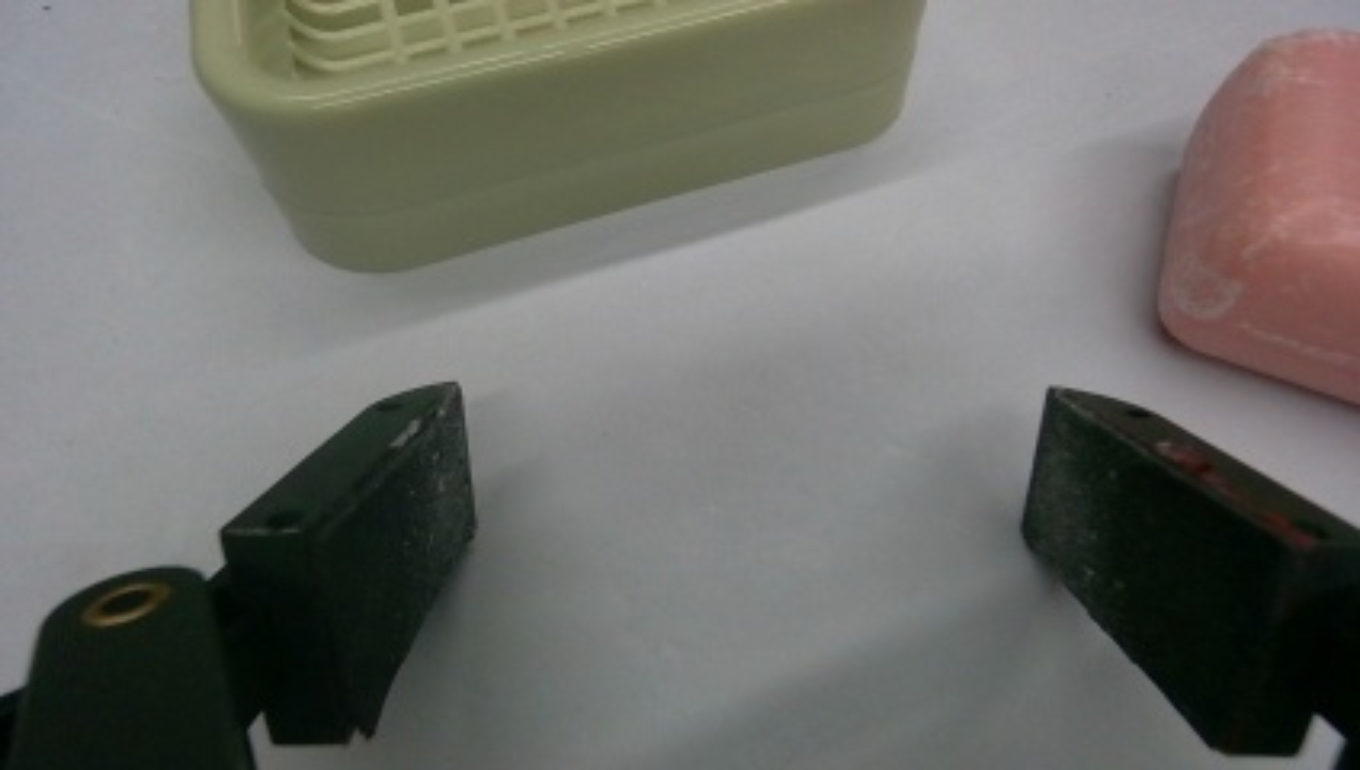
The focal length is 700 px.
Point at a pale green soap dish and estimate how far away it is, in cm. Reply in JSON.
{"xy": [457, 123], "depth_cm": 10.3}
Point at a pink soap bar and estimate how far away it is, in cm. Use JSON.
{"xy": [1258, 299], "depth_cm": 9.7}
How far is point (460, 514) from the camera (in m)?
0.092
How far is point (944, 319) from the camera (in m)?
0.117
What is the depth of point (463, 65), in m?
0.099
